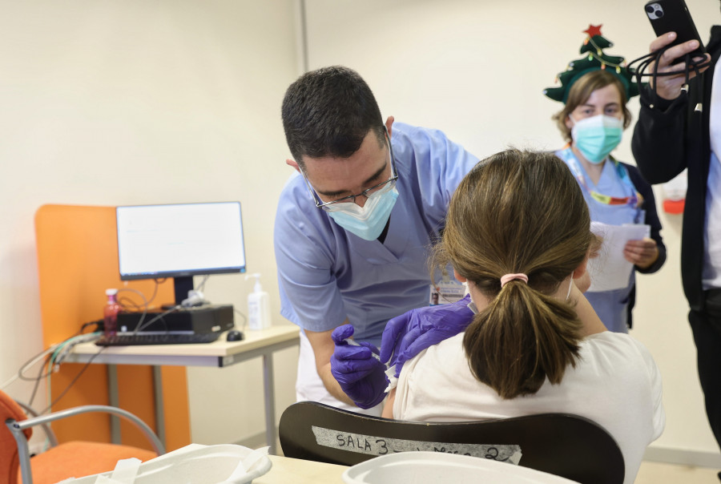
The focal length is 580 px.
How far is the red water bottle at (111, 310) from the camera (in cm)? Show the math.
Opposite edges: (111, 288), (111, 335)
Physical size ≈ 19.5 cm
Apparent size = 335 − 288 = 47 px
Depth = focal length × physical size ÷ apparent size = 580 × 19.5 ÷ 47 = 240.6 cm
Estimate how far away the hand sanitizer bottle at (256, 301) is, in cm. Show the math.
Opposite edges: (257, 273), (260, 329)
Physical size ≈ 25.8 cm
Apparent size = √((260 − 257)² + (329 − 273)²) = 56 px
Depth = focal length × physical size ÷ apparent size = 580 × 25.8 ÷ 56 = 267.2 cm
